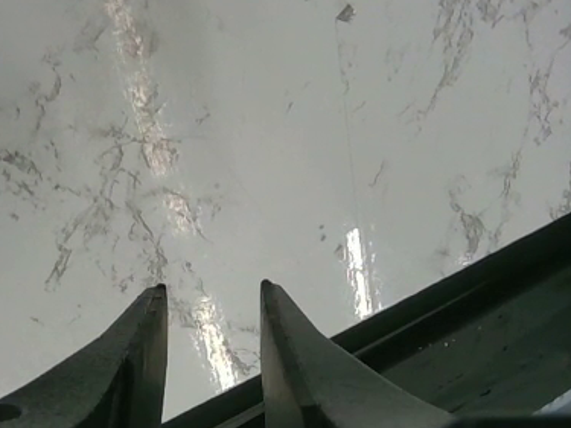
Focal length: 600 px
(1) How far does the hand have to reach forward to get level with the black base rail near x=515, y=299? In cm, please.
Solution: Around 11.3cm forward.
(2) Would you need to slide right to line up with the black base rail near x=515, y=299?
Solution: Yes.
